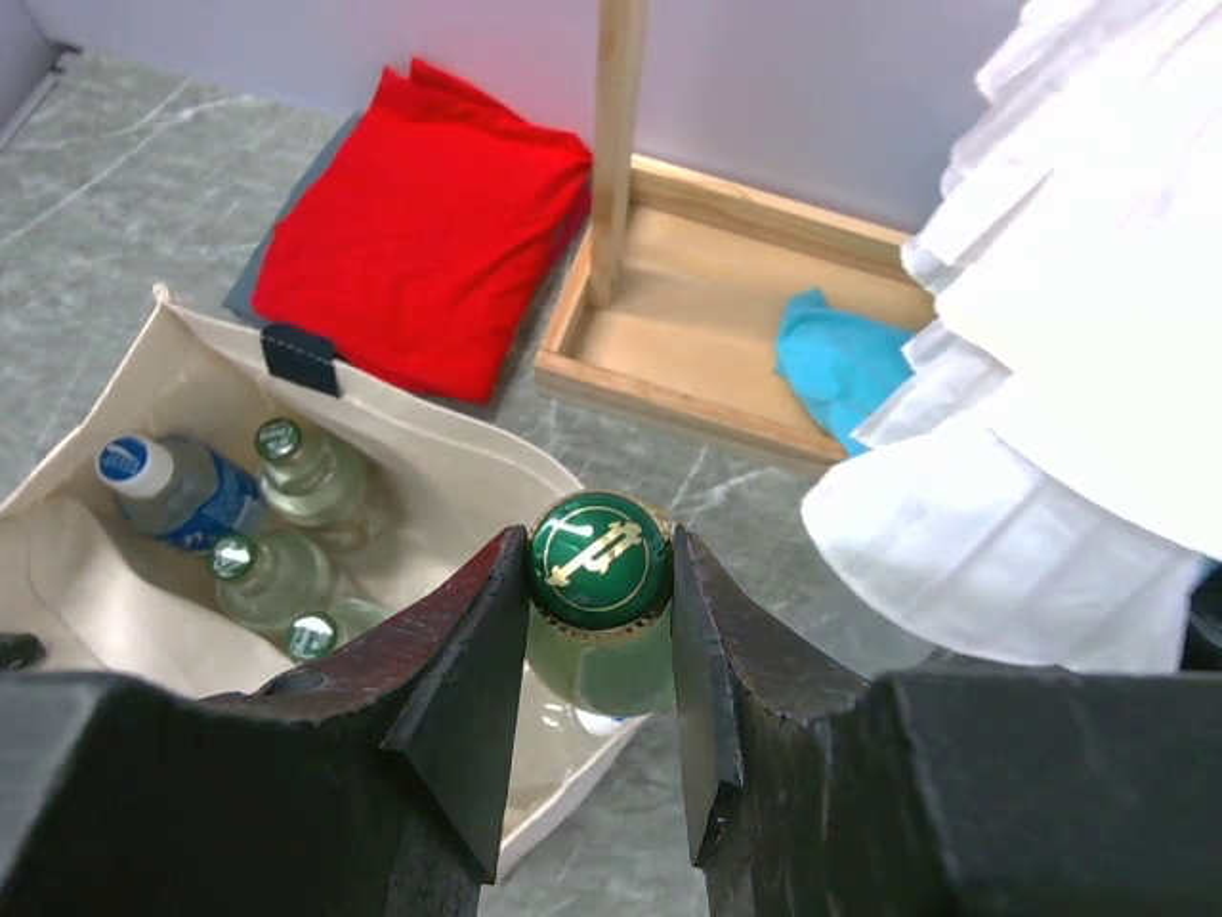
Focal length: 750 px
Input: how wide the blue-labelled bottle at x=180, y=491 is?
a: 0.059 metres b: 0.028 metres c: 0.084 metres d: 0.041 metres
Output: a: 0.059 metres
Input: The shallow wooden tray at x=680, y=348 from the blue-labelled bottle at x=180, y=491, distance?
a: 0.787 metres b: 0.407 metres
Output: b: 0.407 metres
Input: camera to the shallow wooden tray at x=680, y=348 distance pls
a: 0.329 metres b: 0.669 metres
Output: b: 0.669 metres
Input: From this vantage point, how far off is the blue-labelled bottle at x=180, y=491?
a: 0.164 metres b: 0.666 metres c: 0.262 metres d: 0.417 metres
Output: d: 0.417 metres
